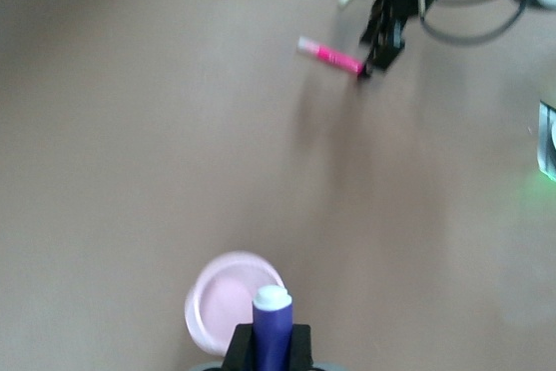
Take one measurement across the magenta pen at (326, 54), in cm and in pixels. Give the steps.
Physical size: about 11.8 cm
Edges: (297, 42), (362, 69)
Apparent size = sqrt((362 - 297)^2 + (69 - 42)^2) = 70 px
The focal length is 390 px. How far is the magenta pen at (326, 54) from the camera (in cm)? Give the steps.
Distance = focal length * physical size / apparent size = 390 * 11.8 / 70 = 65.7 cm
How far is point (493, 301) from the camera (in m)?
0.613
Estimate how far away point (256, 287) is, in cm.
41.7
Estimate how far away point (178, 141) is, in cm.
49.6
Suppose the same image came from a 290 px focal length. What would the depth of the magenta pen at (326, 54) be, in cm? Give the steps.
Distance = focal length * physical size / apparent size = 290 * 11.8 / 70 = 48.9 cm
